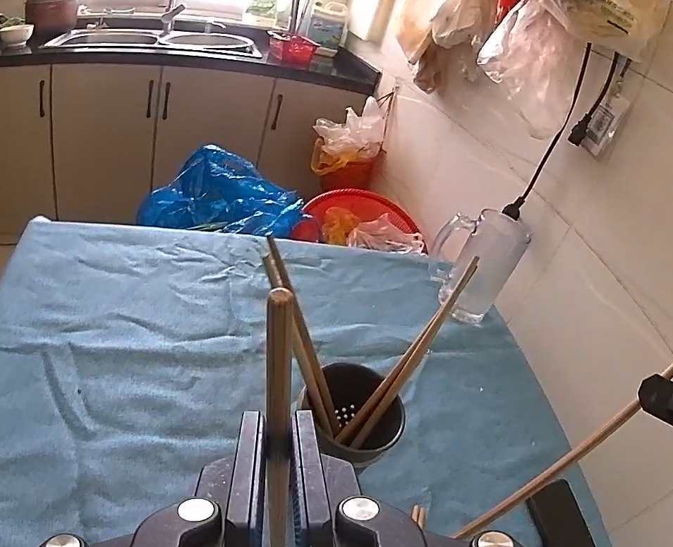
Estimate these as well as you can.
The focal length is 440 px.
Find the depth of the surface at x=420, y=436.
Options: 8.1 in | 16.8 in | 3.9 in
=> 16.8 in
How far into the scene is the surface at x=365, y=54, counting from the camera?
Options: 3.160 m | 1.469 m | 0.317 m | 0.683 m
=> 1.469 m
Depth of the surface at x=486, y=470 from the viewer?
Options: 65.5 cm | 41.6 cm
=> 41.6 cm
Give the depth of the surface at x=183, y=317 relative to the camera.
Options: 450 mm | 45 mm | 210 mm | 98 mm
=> 450 mm
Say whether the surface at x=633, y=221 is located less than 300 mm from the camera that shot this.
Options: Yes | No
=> No
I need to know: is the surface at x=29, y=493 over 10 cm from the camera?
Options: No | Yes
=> Yes
